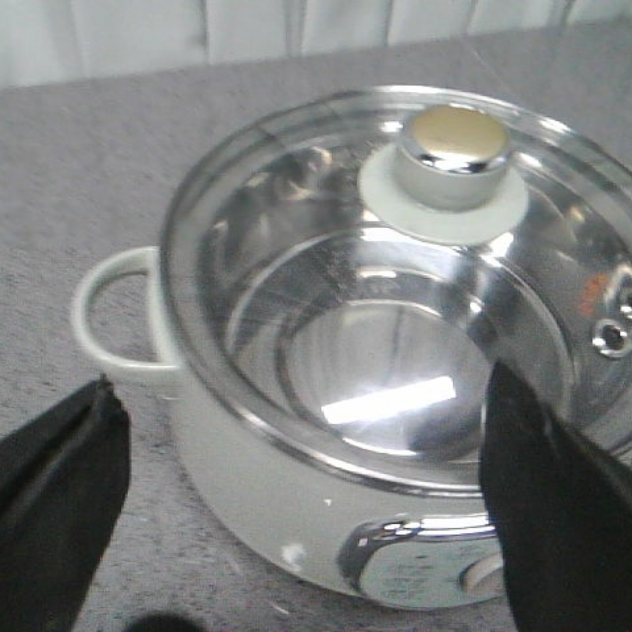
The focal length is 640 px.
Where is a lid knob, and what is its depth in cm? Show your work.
Location: (450, 158)
Opposite edges: (397, 150), (506, 166)
Apparent span = sqrt((506 - 397)^2 + (166 - 150)^2) = 110 px
Physical span: about 4.2 cm
Depth = focal length * physical span / apparent span = 640 * 4.2 / 110 = 24.4 cm
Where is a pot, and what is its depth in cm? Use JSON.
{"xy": [383, 204], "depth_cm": 26.1}
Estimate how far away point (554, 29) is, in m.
0.73
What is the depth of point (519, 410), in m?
0.11
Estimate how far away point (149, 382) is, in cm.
26.4
